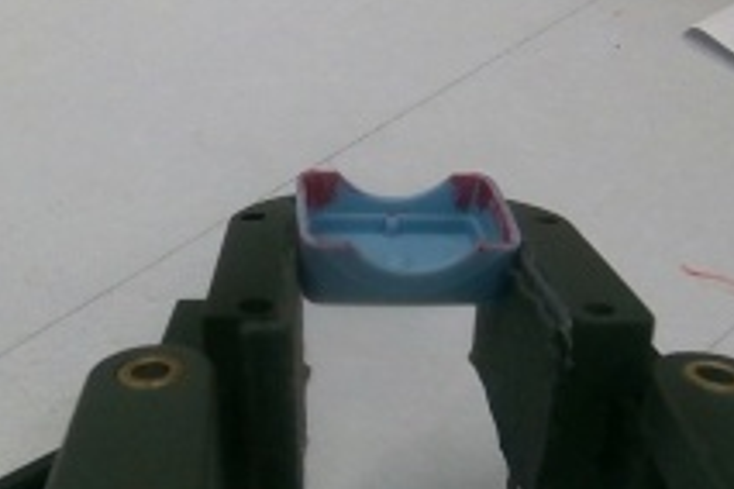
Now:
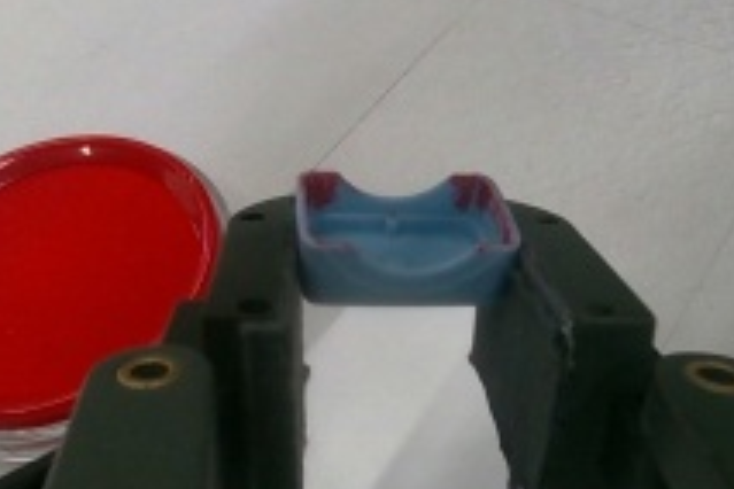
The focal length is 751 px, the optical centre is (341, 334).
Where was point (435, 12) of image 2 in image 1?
out of view
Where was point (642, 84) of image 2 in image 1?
out of view
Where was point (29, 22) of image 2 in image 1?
out of view
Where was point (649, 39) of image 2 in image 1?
out of view
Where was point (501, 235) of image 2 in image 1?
on the gripper
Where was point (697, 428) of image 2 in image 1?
on the gripper
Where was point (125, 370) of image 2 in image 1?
on the gripper
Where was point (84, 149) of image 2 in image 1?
out of view
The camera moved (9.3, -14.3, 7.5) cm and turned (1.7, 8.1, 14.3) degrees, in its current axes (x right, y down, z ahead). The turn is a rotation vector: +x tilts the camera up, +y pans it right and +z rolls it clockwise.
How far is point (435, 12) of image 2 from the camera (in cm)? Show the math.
Same point in image 1: out of view, so can't triangulate
Depth: about 21.8 cm
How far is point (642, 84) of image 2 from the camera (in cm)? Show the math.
Same point in image 1: out of view, so can't triangulate
Depth: about 19.3 cm
